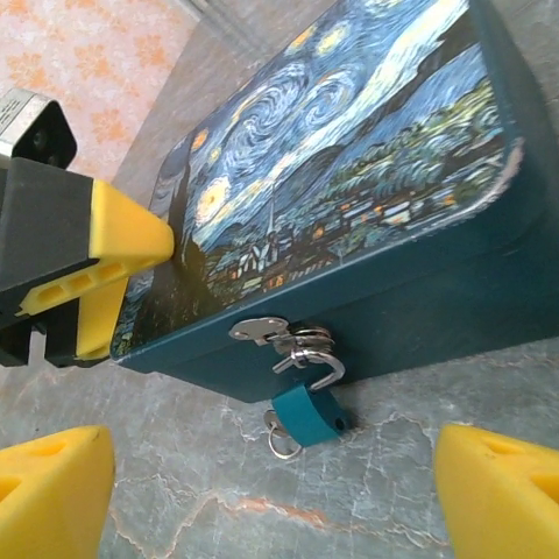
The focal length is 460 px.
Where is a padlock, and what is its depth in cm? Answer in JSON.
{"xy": [305, 417], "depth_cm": 17.4}
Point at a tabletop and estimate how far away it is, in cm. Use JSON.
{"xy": [549, 386], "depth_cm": 13.6}
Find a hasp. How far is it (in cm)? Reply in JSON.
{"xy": [274, 331], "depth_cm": 14.5}
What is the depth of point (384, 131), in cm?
12.4
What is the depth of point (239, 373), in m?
0.185
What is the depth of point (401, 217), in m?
0.106
